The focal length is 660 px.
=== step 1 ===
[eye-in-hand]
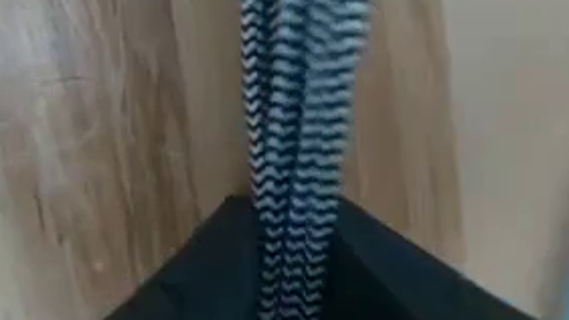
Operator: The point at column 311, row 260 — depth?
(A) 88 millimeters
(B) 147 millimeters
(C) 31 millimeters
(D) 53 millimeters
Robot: (A) 88 millimeters
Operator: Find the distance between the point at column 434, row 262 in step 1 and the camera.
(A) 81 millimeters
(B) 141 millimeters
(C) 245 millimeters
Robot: (A) 81 millimeters
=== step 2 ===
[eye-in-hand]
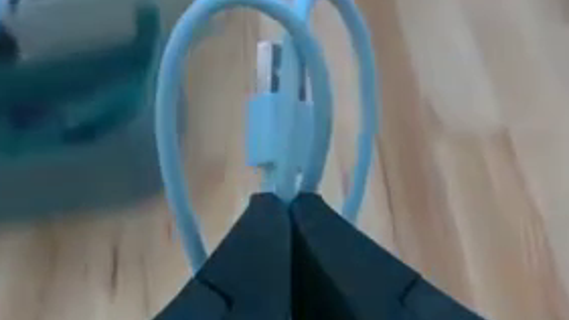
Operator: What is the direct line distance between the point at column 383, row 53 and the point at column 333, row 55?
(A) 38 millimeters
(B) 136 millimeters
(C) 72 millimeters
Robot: (A) 38 millimeters
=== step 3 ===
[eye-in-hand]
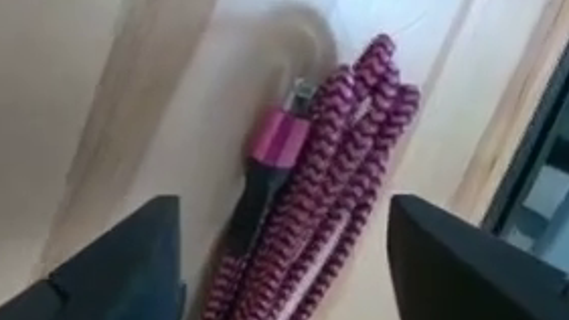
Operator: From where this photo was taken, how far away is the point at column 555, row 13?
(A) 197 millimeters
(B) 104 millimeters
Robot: (A) 197 millimeters
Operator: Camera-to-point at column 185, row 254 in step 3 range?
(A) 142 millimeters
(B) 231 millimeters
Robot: (A) 142 millimeters
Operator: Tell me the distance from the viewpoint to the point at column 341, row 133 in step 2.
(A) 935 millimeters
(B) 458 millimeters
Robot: (B) 458 millimeters
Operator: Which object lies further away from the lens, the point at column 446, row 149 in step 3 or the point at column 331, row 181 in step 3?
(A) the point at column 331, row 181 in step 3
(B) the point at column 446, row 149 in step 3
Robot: (B) the point at column 446, row 149 in step 3
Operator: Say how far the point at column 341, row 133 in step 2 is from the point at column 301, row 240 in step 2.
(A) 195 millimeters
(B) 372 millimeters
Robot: (B) 372 millimeters
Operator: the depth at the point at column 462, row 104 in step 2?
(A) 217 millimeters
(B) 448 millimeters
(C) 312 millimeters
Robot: (B) 448 millimeters
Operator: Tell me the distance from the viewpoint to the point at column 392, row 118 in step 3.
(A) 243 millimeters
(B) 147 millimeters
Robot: (B) 147 millimeters
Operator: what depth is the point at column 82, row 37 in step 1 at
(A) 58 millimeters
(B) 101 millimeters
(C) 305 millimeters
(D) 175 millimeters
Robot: (B) 101 millimeters
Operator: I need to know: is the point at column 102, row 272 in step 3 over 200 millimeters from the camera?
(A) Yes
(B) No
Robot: (B) No
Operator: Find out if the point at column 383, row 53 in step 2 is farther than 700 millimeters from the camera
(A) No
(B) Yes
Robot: (A) No
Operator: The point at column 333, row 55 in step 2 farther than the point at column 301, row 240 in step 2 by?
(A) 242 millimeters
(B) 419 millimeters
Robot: (B) 419 millimeters
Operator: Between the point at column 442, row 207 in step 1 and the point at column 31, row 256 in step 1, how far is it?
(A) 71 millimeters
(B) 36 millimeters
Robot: (A) 71 millimeters
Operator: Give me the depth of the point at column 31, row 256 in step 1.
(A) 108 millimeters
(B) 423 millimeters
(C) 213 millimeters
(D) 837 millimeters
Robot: (A) 108 millimeters
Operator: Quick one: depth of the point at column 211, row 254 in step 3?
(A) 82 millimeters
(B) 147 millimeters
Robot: (B) 147 millimeters
